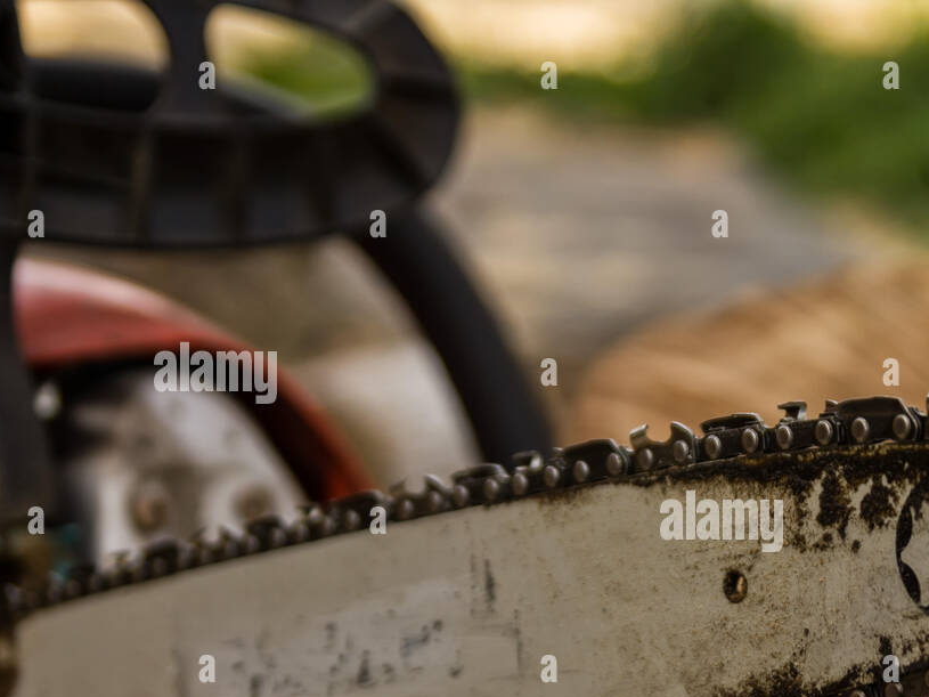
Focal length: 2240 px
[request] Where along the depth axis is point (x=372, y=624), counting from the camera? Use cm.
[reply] Maybe 64.7cm.
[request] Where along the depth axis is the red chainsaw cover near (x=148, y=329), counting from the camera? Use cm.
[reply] Maybe 74.8cm.
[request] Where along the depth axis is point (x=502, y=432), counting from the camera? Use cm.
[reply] Maybe 81.6cm.
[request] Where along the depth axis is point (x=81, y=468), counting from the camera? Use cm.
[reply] Maybe 73.4cm.
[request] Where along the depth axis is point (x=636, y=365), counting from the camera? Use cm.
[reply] Maybe 96.2cm.
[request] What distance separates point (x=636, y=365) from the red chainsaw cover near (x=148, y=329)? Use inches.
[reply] Straight line: 10.4in.
